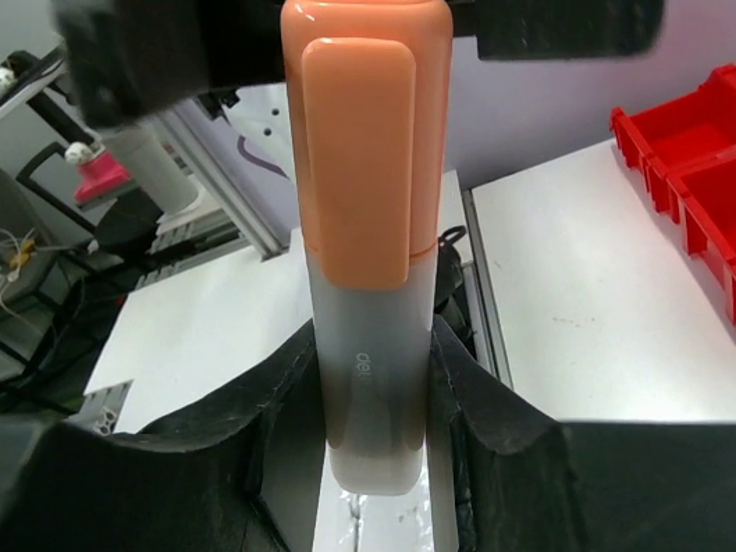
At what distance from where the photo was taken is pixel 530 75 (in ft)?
2.211

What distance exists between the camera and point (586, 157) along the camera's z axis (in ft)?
2.230

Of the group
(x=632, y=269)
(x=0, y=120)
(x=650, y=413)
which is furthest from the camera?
(x=0, y=120)

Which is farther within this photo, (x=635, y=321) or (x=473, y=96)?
(x=473, y=96)

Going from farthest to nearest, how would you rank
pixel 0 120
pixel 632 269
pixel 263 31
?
1. pixel 0 120
2. pixel 632 269
3. pixel 263 31

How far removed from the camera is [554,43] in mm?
91

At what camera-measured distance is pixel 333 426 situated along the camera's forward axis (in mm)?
122

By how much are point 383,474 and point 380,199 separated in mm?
74

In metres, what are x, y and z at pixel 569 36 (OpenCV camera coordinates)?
(0.033, -0.039, 0.086)

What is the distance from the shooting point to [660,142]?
63.1 cm

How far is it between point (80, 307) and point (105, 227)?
136.8cm

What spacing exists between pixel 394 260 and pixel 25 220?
2.795 meters

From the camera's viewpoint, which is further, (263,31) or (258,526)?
(263,31)

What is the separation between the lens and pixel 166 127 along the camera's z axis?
716 millimetres

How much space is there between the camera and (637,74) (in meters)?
0.668

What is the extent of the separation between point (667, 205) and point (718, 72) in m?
0.161

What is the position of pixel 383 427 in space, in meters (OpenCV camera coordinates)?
(0.003, 0.032, 0.118)

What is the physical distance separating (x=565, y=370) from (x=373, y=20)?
1.566 ft

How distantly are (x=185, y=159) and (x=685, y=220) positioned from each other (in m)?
0.606

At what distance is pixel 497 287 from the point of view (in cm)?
60.3

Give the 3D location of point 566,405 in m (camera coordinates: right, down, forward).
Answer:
(0.175, 0.113, 0.473)

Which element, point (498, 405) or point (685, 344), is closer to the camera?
point (498, 405)

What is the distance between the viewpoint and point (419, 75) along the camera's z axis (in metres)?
0.074
